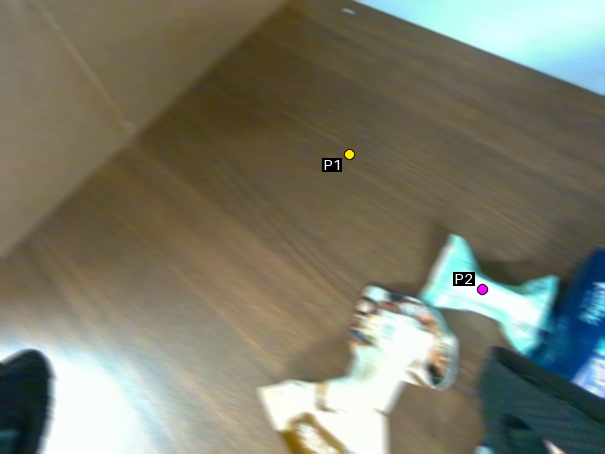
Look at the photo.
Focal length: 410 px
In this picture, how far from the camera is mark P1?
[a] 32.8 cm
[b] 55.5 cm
b
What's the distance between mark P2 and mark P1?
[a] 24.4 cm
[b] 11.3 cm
a
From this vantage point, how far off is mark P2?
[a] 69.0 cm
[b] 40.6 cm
b
